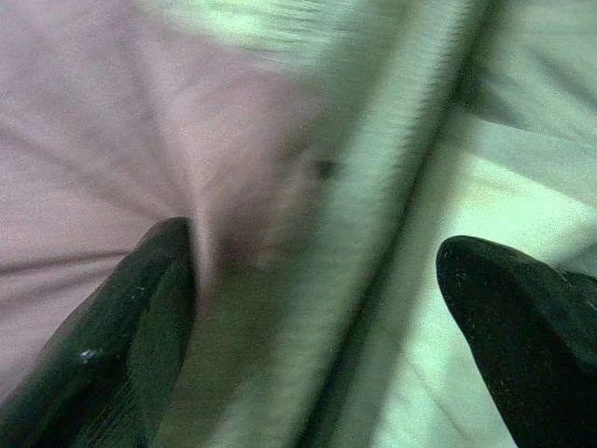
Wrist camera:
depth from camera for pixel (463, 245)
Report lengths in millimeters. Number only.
92
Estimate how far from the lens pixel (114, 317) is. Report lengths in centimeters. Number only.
6.1
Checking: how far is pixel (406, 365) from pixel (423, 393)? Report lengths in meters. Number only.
0.039
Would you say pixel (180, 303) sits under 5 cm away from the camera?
No.
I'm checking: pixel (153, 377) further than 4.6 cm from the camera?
Yes.
